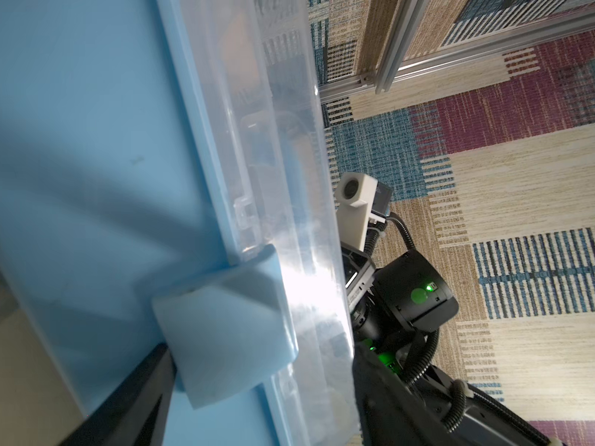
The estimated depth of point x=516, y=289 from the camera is 62.9 centimetres.
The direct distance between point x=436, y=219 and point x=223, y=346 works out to 66.6 centimetres.
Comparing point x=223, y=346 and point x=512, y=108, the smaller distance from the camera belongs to point x=223, y=346.
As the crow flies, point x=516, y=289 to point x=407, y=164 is 34.5 centimetres.
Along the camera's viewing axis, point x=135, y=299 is 8.0 centimetres out.
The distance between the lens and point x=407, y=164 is 66.4 centimetres.
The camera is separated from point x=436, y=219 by 65.2 centimetres.
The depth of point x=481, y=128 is 64.8 centimetres.
